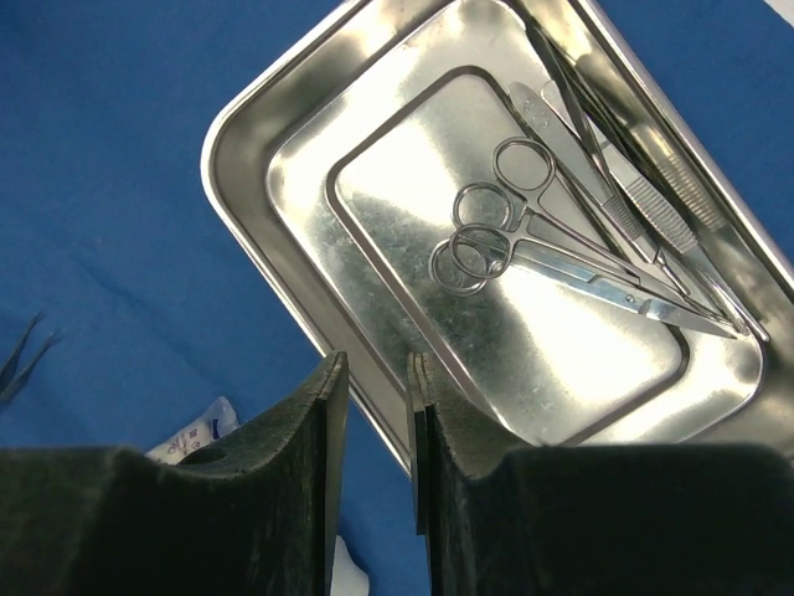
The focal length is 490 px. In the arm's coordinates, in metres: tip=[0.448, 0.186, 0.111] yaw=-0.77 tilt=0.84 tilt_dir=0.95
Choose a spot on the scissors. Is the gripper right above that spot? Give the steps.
Scissors: at (480, 248)
Going straight down, the gripper lands at: (410, 328)
Error right in the image ~ 0.033 m
Error up in the image ~ 0.038 m
Image right, in the arm's axes = (cos(yaw), sin(yaw)) = (cos(-0.77), sin(-0.77)) = (0.718, -0.696)
Image up, in the arm's axes = (-sin(yaw), cos(yaw)) = (0.696, 0.718)
Move = error right * image right + error up * image up = 0.033 * (0.718, -0.696) + 0.038 * (0.696, 0.718) = (0.050, 0.004) m
Goal = tip + move = (0.448, 0.186) + (0.050, 0.004) = (0.498, 0.190) m
Length of the move = sqrt(0.050**2 + 0.004**2) = 0.050 m
Lined up (within 0.02 m)? 0.050 >= 0.02, so no
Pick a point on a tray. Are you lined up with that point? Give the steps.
Tray: at (335, 164)
Going straight down, the gripper lands at: (410, 328)
Error right in the image ~ -0.035 m
Error up in the image ~ 0.078 m
Image right, in the arm's axes = (cos(yaw), sin(yaw)) = (cos(-0.77), sin(-0.77)) = (0.718, -0.696)
Image up, in the arm's axes = (-sin(yaw), cos(yaw)) = (0.696, 0.718)
Move = error right * image right + error up * image up = -0.035 * (0.718, -0.696) + 0.078 * (0.696, 0.718) = (0.029, 0.080) m
Goal = tip + move = (0.448, 0.186) + (0.029, 0.080) = (0.477, 0.266) m
Length of the move = sqrt(0.029**2 + 0.080**2) = 0.085 m
Lined up (within 0.02 m)? 0.085 >= 0.02, so no
